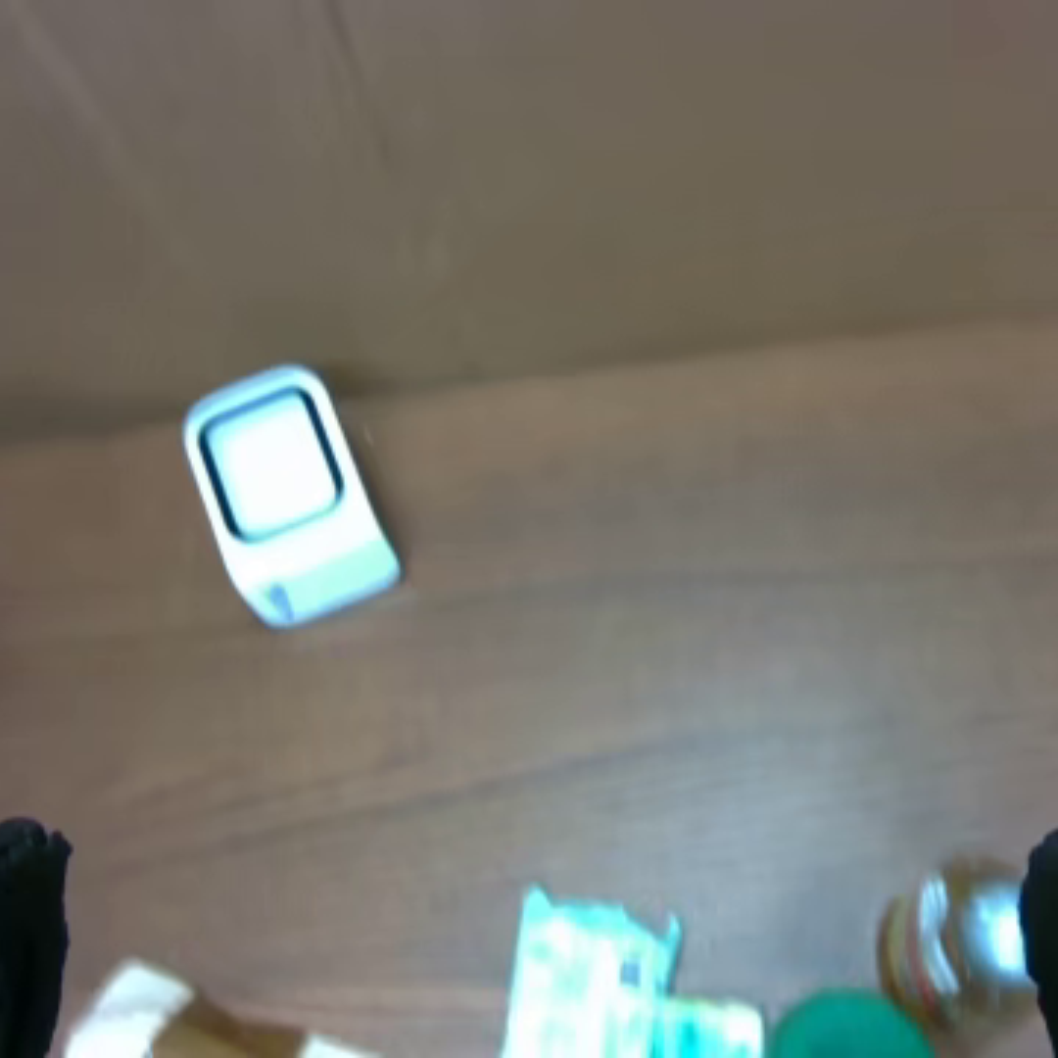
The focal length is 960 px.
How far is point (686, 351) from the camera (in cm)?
63.3
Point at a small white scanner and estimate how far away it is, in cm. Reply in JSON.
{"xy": [312, 559], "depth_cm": 54.0}
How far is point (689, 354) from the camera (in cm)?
63.3
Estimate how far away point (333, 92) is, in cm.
45.9
